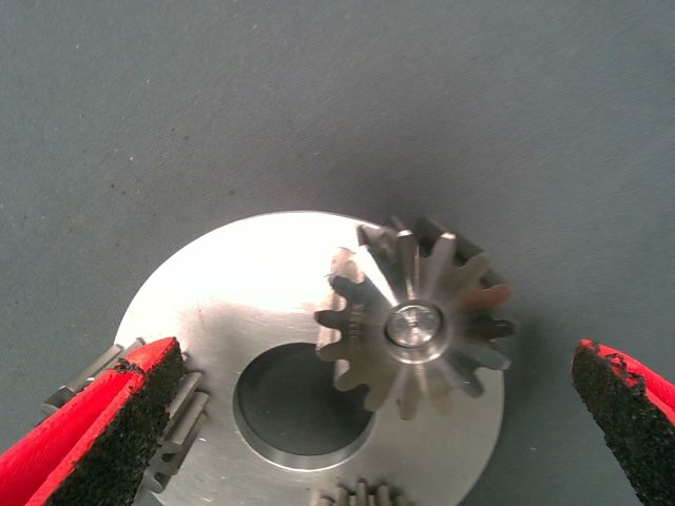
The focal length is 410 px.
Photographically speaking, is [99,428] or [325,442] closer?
[99,428]

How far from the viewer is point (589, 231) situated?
0.432 ft

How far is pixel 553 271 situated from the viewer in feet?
0.443

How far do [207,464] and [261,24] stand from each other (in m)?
0.149

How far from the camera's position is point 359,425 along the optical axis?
0.492 feet

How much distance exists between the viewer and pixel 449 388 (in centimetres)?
10.0

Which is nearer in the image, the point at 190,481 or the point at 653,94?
the point at 653,94

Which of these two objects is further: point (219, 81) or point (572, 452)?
point (572, 452)

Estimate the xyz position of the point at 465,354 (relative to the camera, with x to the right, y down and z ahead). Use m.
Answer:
(0.030, 0.026, 0.099)

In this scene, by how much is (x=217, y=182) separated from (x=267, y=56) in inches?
1.64

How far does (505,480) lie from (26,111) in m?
0.212

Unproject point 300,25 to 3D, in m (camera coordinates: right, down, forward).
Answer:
(-0.013, -0.066, 0.120)

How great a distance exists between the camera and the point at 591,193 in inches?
5.08

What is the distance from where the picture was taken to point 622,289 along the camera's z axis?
0.447 ft

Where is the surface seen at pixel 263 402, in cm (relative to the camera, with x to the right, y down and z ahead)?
(-3.0, 5.6, 14.7)

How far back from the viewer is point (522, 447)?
151 millimetres

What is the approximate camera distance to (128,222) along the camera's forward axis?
13.4cm

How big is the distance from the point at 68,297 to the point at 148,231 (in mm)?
40

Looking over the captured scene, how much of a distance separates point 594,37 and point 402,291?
97 millimetres

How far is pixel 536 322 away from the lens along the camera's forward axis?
5.50 inches

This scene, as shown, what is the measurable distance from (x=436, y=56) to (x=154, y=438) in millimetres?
123

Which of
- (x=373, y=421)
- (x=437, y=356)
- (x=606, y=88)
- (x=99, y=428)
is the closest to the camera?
(x=99, y=428)

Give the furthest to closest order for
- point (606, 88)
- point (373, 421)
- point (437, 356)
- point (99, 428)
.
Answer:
1. point (373, 421)
2. point (606, 88)
3. point (437, 356)
4. point (99, 428)
